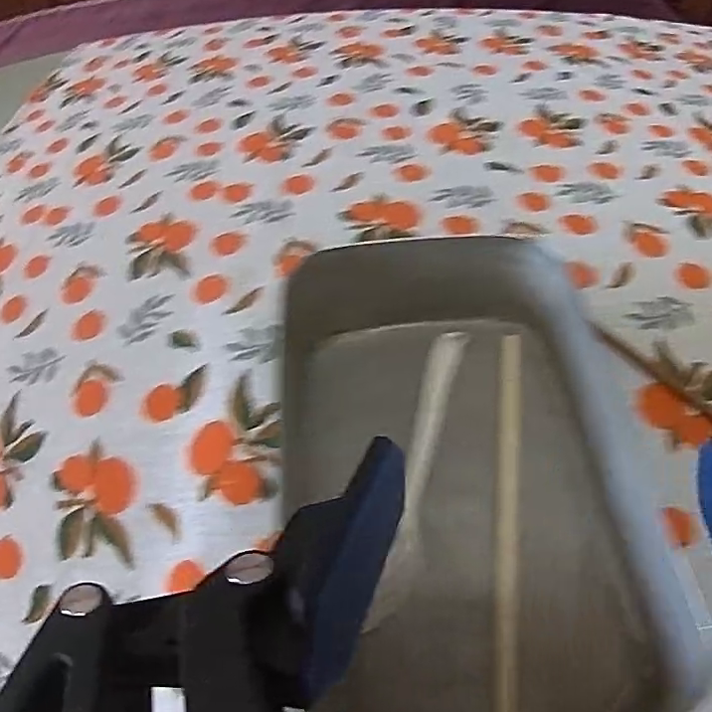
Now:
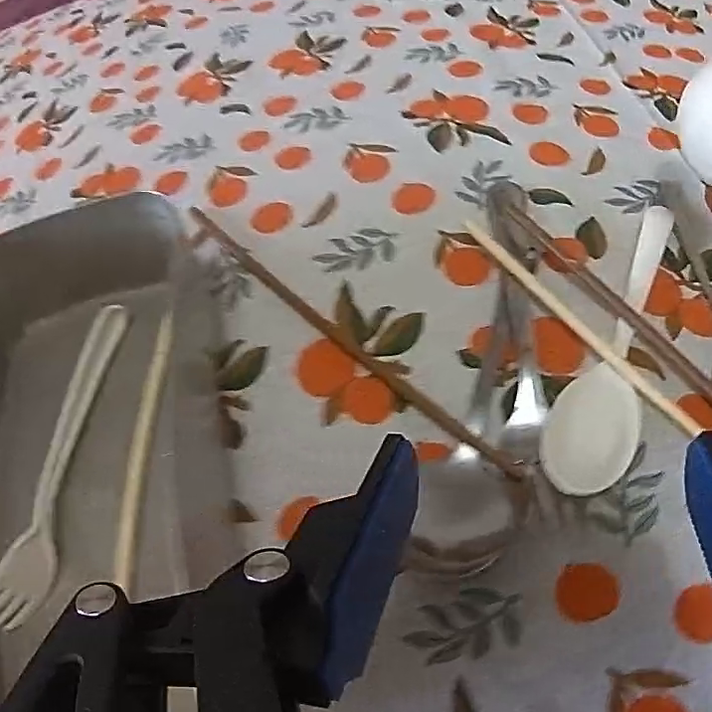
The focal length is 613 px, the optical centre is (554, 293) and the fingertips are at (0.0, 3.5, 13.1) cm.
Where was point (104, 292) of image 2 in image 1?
[431, 318]
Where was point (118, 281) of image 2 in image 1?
[449, 310]
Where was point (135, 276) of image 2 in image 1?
[468, 309]
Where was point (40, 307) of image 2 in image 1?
[354, 323]
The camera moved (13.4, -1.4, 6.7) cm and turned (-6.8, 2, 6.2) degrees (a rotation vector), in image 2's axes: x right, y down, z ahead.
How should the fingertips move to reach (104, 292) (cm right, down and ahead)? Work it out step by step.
Match in image 1: (431, 318)
Lens distortion: too large to triangulate
Estimated depth ≈ 22.5 cm
Right of the camera ≈ -20.6 cm
Down from the camera ≈ 0.0 cm
Offset = (right, down, depth) - fingertips = (-20.6, 0.0, 22.5) - (0.0, 3.5, 13.1) = (-20.6, -3.5, 9.4) cm
Would closing now pinch that exact spot? no
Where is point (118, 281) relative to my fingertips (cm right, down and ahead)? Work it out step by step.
Match in image 1: (449, 310)
Lens distortion: too large to triangulate
Estimated depth ≈ 22.5 cm
Right of the camera ≈ -19.6 cm
Down from the camera ≈ -0.5 cm
Offset = (right, down, depth) - fingertips = (-19.6, -0.5, 22.5) - (0.0, 3.5, 13.1) = (-19.6, -4.0, 9.4) cm
Would closing now pinch that exact spot? no
